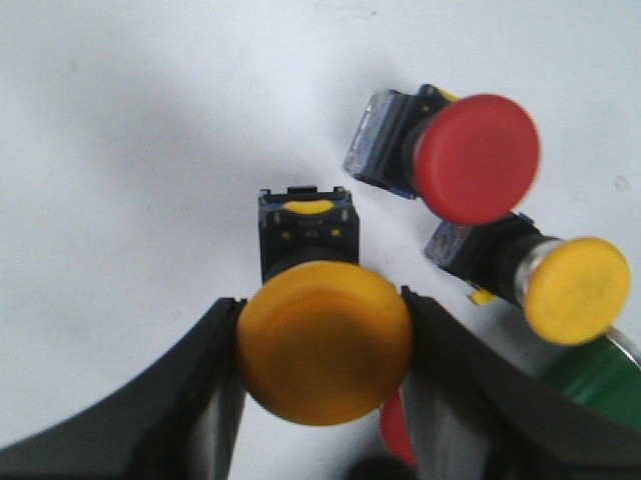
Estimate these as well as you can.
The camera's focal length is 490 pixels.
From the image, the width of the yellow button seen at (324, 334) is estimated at four centimetres.
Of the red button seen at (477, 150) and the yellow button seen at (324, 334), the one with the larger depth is the red button.
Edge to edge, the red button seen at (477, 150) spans four centimetres.
